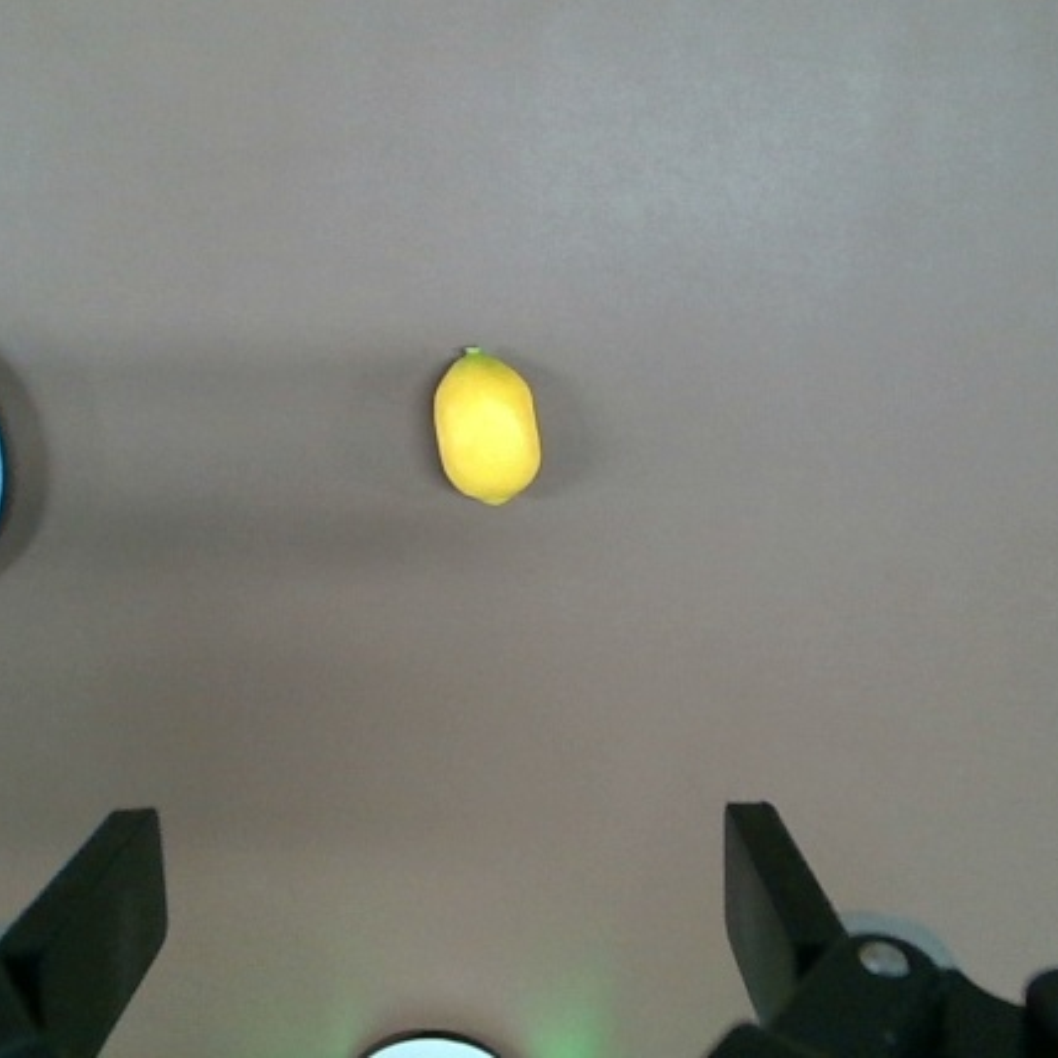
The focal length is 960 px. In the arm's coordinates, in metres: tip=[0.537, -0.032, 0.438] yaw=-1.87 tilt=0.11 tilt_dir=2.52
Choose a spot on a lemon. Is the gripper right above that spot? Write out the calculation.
Lemon: at (484, 410)
Going straight down, the gripper lands at: (506, 423)
Error right in the image ≈ -0.013 m
Error up in the image ≈ 0.007 m
Image right, in the arm's axes = (cos(yaw), sin(yaw)) = (cos(-1.87), sin(-1.87)) = (-0.295, -0.956)
Image up, in the arm's axes = (-sin(yaw), cos(yaw)) = (0.956, -0.295)
Move = error right · image right + error up · image up = -0.013 · (-0.295, -0.956) + 0.007 · (0.956, -0.295) = (0.011, 0.010) m
New position = tip + move = (0.537, -0.032) + (0.011, 0.010) = (0.548, -0.022) m
Distance to move = √(0.011² + 0.010²) = 0.015 m
Lined up (within 0.02 m)? 0.015 < 0.02, so yes
